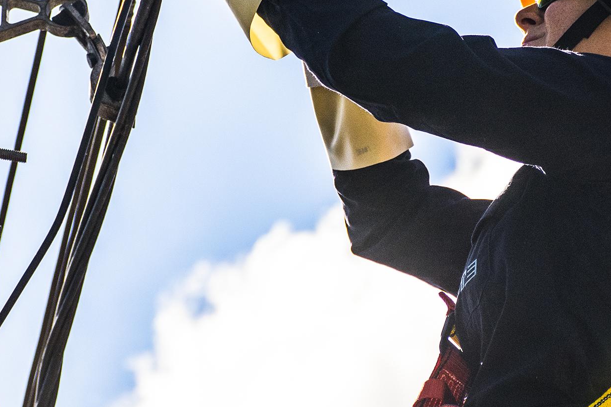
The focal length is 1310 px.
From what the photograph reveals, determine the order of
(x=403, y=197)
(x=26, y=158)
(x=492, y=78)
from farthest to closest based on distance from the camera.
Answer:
1. (x=26, y=158)
2. (x=403, y=197)
3. (x=492, y=78)

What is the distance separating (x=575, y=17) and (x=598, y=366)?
98 centimetres

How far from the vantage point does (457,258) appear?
136 inches

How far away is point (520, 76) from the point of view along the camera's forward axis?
2.47 meters

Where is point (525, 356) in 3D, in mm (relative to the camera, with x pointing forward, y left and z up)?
(2474, -410, -285)

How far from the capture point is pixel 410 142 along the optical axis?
357 centimetres

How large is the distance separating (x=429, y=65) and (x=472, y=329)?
1.90 ft

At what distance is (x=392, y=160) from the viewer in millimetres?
3542

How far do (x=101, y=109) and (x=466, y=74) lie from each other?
57.9 inches

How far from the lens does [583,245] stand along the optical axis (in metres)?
2.54

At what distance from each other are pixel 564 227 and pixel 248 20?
777 mm

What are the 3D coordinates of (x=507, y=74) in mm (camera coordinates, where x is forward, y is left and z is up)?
(2462, -381, 243)

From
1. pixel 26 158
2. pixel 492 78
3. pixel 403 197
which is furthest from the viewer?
pixel 26 158

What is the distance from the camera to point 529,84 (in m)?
2.47

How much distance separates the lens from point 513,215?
8.83ft

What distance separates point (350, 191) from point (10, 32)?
4.42 ft

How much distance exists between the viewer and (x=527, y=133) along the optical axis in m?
2.50

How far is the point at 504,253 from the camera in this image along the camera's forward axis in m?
2.62

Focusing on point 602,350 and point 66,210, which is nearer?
point 602,350

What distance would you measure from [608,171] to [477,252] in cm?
35

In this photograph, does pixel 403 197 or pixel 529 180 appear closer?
pixel 529 180

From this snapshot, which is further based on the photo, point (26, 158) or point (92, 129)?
point (26, 158)

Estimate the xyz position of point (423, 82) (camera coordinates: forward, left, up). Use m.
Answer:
(2.46, -0.22, 0.23)
